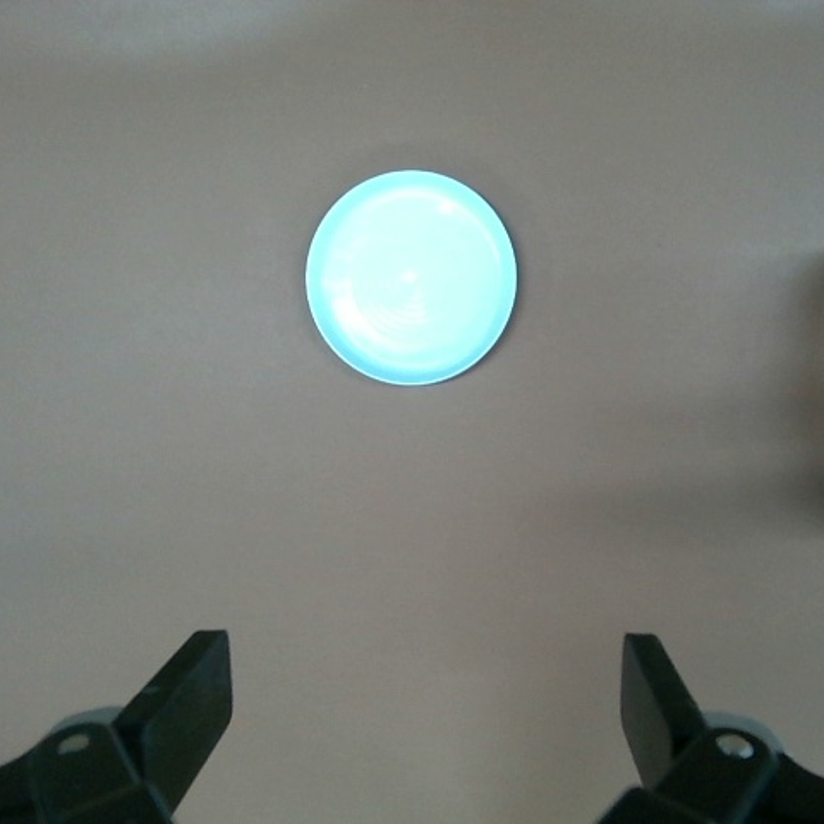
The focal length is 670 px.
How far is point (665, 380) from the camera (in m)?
0.597
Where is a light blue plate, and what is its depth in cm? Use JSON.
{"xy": [411, 270], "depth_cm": 59.1}
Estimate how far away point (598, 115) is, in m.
0.578
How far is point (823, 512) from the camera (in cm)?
60.2
